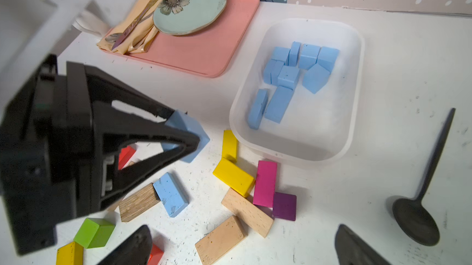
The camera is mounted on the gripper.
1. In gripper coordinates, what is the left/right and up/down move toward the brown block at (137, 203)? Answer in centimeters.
left 16.7 centimeters; down 13.6 centimeters
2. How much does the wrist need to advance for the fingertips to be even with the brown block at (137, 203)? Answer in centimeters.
14.4 centimeters
